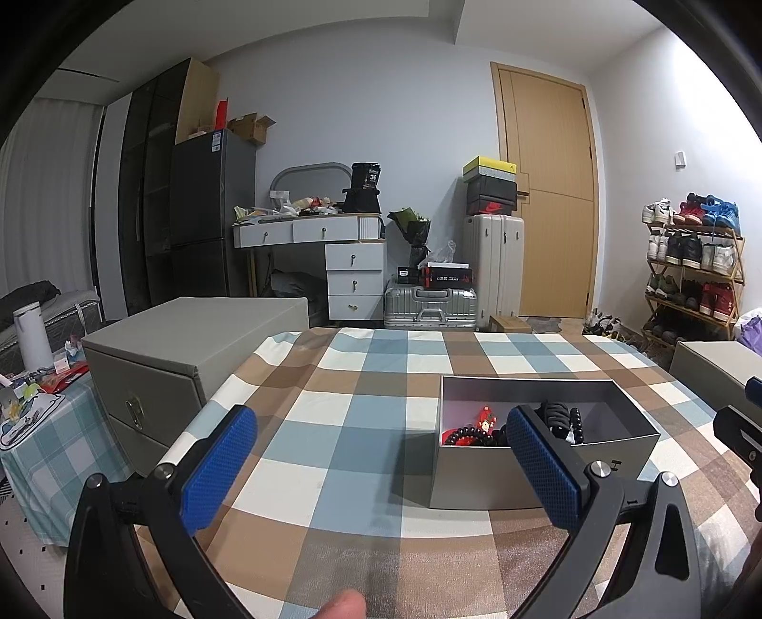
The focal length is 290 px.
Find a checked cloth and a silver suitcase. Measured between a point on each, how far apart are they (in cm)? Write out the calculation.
Checked cloth: at (324, 510), depth ≈ 17.8 cm
Silver suitcase: at (414, 308), depth ≈ 144.9 cm
Difference in the image plane ≈ 29.8 cm
Depth difference = 144.9 - 17.8 = 127.1 cm
Distance = √(difference in the image plane² + depth difference²) = √(29.8² + 127.1²) = 130.5 cm
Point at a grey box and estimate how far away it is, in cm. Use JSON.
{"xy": [472, 478], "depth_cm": 16.4}
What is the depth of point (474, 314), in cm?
143.5
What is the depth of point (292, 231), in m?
1.59
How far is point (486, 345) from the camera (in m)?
0.48
